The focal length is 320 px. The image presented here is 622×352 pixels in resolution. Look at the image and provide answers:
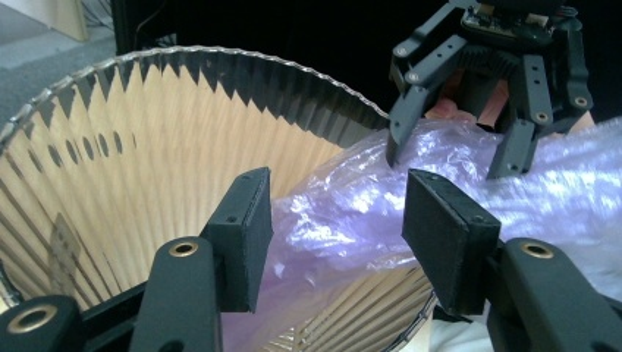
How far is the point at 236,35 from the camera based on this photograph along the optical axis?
4.408 ft

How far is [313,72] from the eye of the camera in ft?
0.752

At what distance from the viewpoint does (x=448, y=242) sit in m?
0.073

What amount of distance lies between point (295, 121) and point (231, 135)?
0.166 feet

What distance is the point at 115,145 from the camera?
19.2 centimetres

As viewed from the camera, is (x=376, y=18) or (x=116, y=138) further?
(x=376, y=18)

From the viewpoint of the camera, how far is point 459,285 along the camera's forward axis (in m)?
0.072

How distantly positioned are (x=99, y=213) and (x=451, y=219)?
0.197 metres

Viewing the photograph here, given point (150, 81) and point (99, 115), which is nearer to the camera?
point (99, 115)

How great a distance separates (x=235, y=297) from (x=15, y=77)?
1.866 metres

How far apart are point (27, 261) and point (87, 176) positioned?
0.064 meters

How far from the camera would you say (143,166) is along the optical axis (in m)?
0.215

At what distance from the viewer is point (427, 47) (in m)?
0.199

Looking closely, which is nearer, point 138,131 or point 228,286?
point 228,286

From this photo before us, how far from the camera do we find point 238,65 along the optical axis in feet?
0.738

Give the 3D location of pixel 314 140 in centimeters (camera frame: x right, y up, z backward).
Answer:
(0.3, 2.8, -24.5)

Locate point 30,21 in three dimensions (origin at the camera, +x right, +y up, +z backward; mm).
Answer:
(-1480, 817, -1668)
